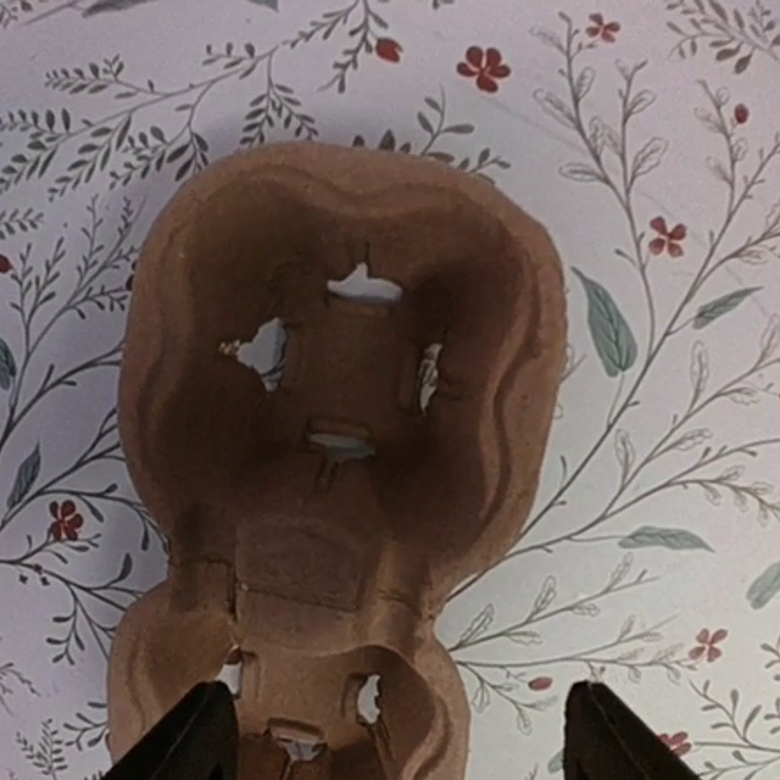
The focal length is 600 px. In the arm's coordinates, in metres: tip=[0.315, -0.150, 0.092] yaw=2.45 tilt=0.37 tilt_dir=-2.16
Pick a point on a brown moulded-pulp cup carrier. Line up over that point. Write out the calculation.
Brown moulded-pulp cup carrier: at (319, 561)
Spot straight below the gripper: (408, 606)
Error right in the picture ≈ -0.022 m
Error up in the picture ≈ 0.012 m
Picture right, in the arm's axes = (cos(yaw), sin(yaw)) = (cos(2.45), sin(2.45)) = (-0.770, 0.638)
Picture up, in the arm's axes = (-sin(yaw), cos(yaw)) = (-0.638, -0.770)
Move = error right · picture right + error up · picture up = -0.022 · (-0.770, 0.638) + 0.012 · (-0.638, -0.770) = (0.009, -0.023) m
Goal = tip + move = (0.315, -0.150) + (0.009, -0.023) = (0.324, -0.173) m
Distance to move = √(0.009² + (-0.023)²) = 0.025 m
Lined up before moving (within 0.02 m)? 0.025 ≥ 0.02, so no
